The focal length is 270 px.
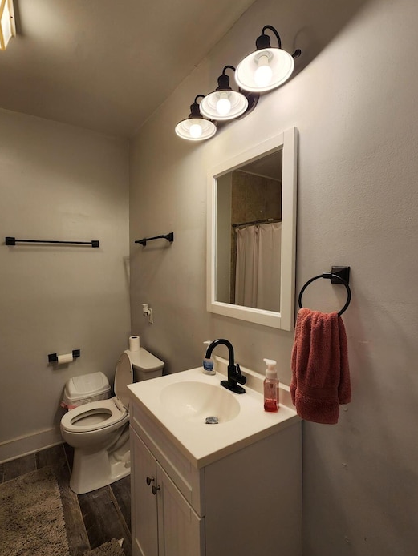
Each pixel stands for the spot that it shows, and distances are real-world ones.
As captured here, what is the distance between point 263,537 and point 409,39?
62.6 inches

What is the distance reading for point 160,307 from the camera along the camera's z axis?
78.6 inches

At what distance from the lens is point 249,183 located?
1284 mm

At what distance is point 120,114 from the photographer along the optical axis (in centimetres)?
199

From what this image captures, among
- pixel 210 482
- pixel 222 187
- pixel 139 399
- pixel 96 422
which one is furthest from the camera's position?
pixel 96 422

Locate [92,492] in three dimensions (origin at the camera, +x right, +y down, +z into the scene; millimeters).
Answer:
(-745, 1363, 1683)

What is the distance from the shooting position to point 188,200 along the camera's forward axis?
164cm

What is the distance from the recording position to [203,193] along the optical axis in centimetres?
153

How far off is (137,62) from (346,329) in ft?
5.58

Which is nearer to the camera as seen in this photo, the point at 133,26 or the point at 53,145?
the point at 133,26

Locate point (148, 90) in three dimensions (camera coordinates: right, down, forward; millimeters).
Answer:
(-400, -1215, 1715)

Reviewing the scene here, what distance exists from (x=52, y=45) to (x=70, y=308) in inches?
67.8

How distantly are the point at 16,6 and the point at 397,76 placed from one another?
5.04 ft

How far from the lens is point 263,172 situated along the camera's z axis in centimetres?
120

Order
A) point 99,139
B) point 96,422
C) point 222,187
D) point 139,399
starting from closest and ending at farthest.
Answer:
point 139,399, point 222,187, point 96,422, point 99,139

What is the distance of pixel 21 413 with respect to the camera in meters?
2.00

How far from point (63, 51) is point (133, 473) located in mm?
2144

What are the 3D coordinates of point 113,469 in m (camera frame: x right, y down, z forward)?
(-0.66, 1.31, 1.82)

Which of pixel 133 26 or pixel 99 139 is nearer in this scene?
pixel 133 26

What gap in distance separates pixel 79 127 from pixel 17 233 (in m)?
1.01

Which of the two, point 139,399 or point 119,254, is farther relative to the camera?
point 119,254

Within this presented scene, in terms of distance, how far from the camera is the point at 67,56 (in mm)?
1409

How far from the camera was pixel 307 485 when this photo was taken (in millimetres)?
1055
